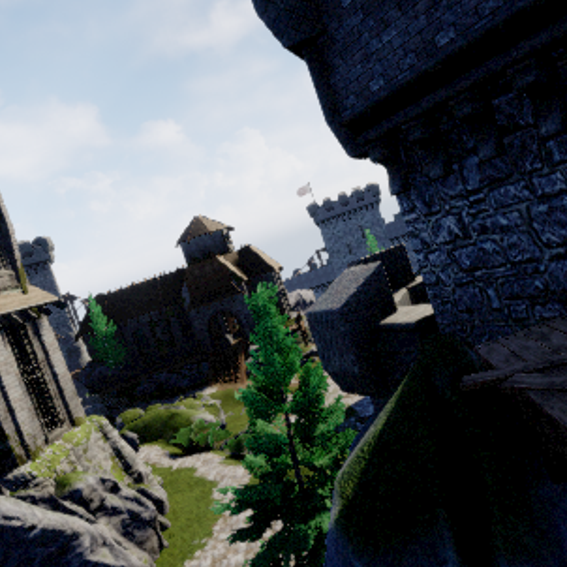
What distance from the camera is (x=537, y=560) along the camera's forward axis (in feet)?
17.8

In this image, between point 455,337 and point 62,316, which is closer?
point 455,337

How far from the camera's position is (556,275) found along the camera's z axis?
6.94 metres

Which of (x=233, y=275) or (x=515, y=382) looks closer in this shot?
(x=515, y=382)

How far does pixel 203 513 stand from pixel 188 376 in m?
31.7

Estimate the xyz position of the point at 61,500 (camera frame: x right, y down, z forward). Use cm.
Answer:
(-738, 736, 2199)

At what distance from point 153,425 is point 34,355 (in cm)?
1625

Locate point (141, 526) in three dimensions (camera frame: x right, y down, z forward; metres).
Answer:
(-5.21, 9.27, 24.31)

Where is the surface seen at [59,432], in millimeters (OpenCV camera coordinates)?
(-9124, 6180, 26836)

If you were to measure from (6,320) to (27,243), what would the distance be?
5717 centimetres

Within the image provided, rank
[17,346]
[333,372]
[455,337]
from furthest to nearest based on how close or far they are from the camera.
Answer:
[17,346] → [333,372] → [455,337]

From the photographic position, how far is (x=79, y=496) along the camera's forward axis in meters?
23.4

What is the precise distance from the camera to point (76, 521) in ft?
66.4

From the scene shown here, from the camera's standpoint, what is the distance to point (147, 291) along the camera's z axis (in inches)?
2629

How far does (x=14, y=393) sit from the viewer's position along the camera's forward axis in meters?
24.6

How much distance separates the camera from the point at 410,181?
8809 millimetres

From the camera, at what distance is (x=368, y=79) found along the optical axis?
812 centimetres

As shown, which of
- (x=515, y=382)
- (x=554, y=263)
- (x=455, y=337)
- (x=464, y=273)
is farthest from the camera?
(x=455, y=337)

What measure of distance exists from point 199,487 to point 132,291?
3971cm

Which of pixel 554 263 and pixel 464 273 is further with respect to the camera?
pixel 464 273

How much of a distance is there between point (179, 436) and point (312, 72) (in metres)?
33.0

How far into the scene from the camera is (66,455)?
26.1m

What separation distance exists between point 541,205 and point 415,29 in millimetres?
2618
